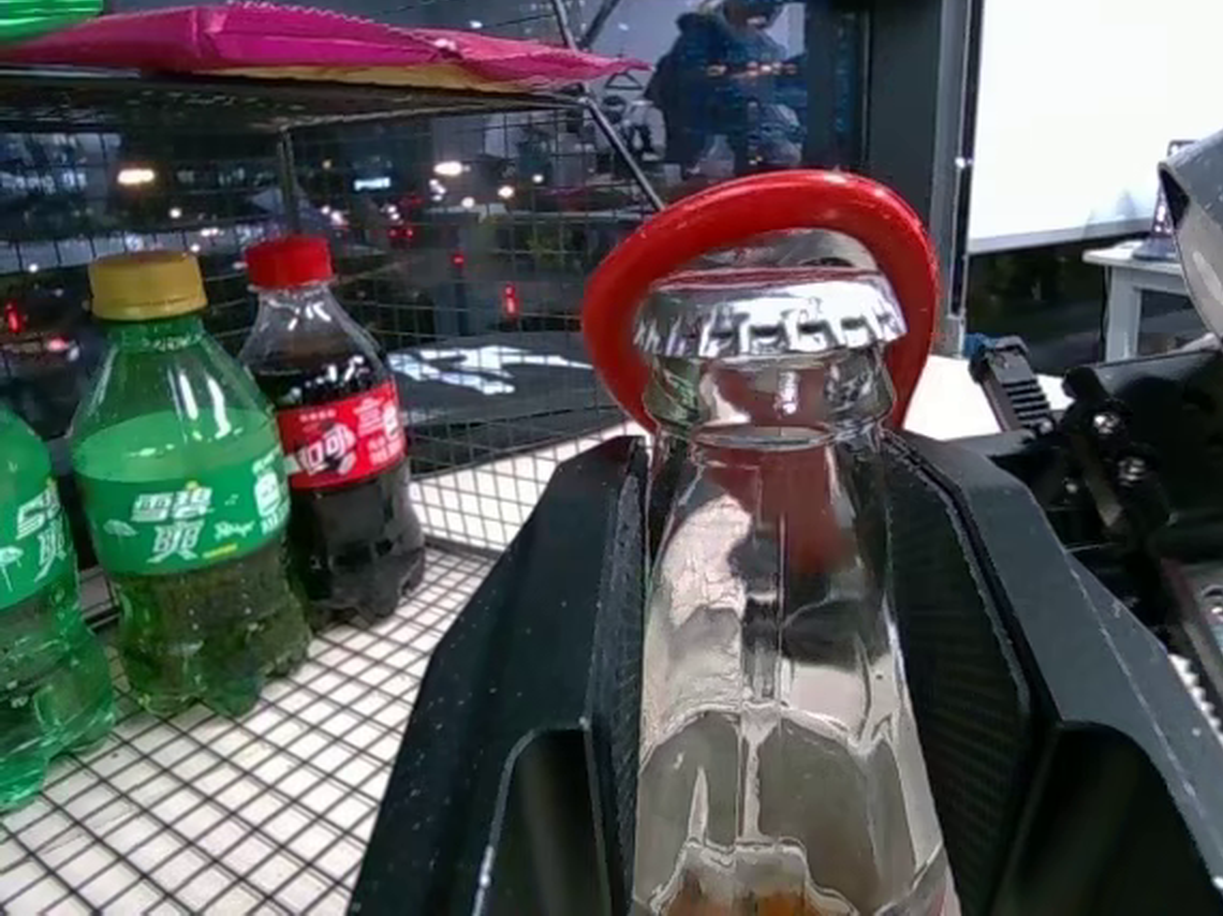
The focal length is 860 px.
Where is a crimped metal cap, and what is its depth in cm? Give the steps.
Position in the image: (717, 314)
Endpoints: (638, 314), (900, 314)
Apparent size = 900 − 638 = 262 px
Physical size ≈ 2.6 cm
Depth = focal length × physical size ÷ apparent size = 860 × 2.6 ÷ 262 = 8.5 cm
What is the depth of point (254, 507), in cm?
28.7
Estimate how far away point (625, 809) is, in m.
0.067
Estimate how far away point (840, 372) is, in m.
0.083
